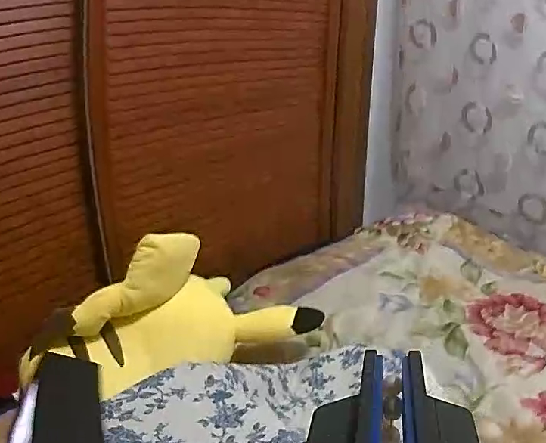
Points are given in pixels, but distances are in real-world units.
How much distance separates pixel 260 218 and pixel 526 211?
129.3 centimetres

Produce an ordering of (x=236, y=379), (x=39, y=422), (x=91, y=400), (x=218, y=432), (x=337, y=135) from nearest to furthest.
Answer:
1. (x=39, y=422)
2. (x=91, y=400)
3. (x=218, y=432)
4. (x=236, y=379)
5. (x=337, y=135)

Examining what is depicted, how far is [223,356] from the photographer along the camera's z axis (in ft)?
2.487

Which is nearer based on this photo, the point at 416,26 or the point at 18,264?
the point at 18,264

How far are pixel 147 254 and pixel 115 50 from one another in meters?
0.417

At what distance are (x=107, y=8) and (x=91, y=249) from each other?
0.488 meters

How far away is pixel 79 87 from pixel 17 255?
1.122 ft

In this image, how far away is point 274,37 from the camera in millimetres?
1107

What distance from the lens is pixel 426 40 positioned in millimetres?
1992

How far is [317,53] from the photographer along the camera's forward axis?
4.039 feet

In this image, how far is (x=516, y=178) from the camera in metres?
1.846

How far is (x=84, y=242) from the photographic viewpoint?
944mm

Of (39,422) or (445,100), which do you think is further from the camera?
(445,100)

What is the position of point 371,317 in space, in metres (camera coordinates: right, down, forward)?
(0.217, 0.214, 1.010)

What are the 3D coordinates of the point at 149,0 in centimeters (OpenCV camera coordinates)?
(-27.1, -43.9, 84.7)

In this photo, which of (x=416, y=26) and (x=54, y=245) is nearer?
(x=54, y=245)

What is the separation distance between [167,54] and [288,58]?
365 millimetres

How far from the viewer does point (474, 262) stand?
1237 mm

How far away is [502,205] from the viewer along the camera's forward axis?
1.927 meters

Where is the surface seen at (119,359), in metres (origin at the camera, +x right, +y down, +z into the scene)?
(-0.249, 0.207, 0.684)

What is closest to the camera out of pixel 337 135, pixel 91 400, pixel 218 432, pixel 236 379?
pixel 91 400

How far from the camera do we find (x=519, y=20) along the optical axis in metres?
1.644

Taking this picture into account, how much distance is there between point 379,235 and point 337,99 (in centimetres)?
42.3
